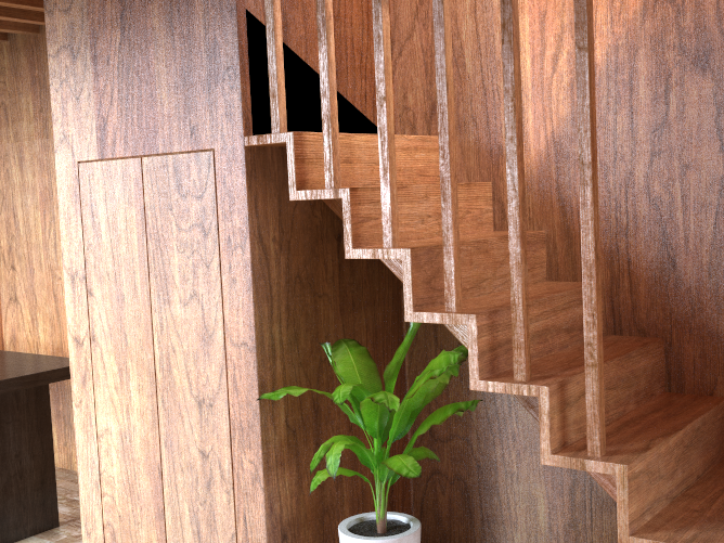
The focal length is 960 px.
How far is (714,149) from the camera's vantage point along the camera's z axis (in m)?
2.96

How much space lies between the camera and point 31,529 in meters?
4.11

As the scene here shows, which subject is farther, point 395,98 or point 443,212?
point 395,98

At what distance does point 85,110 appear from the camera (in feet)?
11.4

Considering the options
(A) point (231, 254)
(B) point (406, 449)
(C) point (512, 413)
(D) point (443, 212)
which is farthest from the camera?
(C) point (512, 413)

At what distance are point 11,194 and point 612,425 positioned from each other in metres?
3.71

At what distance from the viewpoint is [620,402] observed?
9.28 ft

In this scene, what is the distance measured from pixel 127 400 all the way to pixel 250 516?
674 millimetres

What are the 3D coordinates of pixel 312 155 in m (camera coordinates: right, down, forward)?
(-0.15, -0.36, 2.95)

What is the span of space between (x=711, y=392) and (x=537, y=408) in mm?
601

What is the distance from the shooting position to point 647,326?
3135 millimetres

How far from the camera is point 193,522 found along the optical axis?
3319 mm

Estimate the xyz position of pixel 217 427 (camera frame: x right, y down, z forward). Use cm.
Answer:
(-48, 52, 320)

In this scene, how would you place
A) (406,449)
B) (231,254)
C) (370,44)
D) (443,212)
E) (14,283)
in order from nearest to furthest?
(443,212), (406,449), (231,254), (370,44), (14,283)

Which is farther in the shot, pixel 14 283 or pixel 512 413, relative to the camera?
pixel 14 283

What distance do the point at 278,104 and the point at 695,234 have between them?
136 centimetres

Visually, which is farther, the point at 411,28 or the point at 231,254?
the point at 411,28

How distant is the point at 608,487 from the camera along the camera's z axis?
109 inches

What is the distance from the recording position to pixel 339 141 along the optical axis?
3.06m

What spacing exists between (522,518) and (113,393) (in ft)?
5.12

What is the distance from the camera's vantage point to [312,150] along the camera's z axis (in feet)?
9.69

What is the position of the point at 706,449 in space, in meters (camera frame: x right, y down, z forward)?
(1.01, 0.52, 2.82)

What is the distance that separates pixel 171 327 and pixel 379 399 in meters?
0.98
